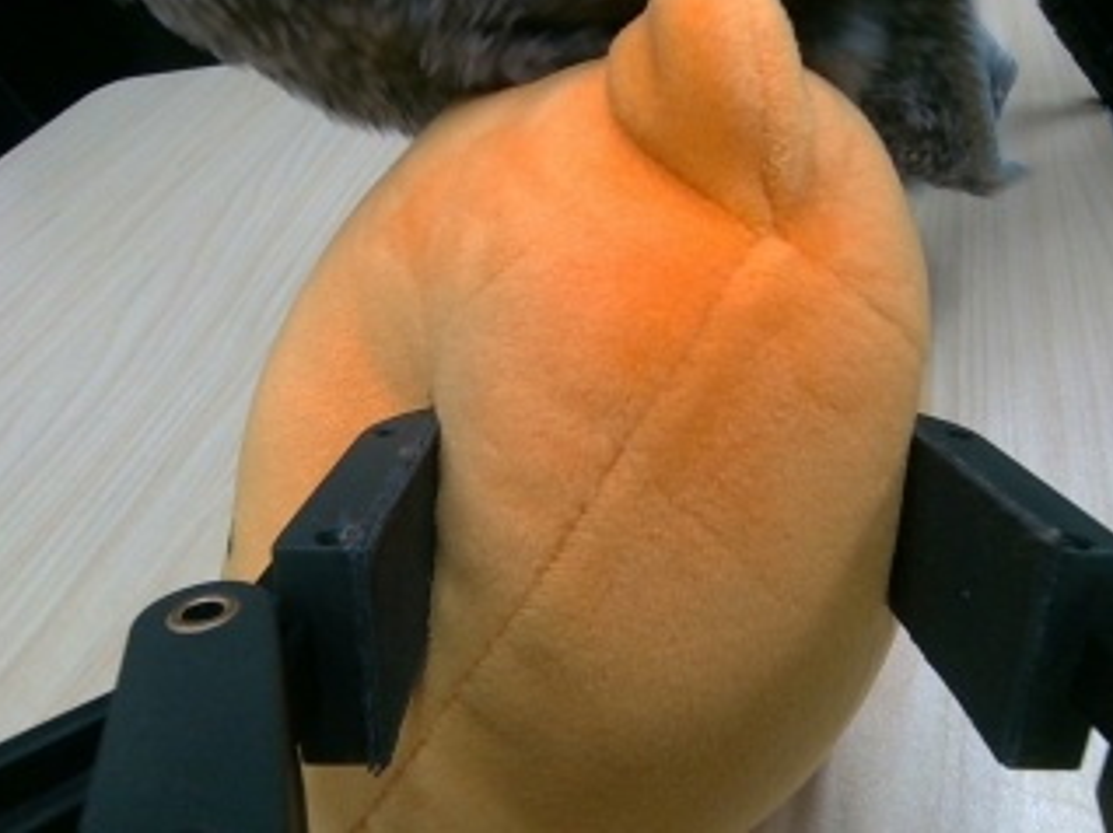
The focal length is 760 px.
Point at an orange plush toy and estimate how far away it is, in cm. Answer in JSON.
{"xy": [642, 467], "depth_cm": 7.7}
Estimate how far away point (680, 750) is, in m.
0.08
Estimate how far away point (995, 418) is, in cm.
18.6
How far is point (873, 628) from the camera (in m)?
0.09
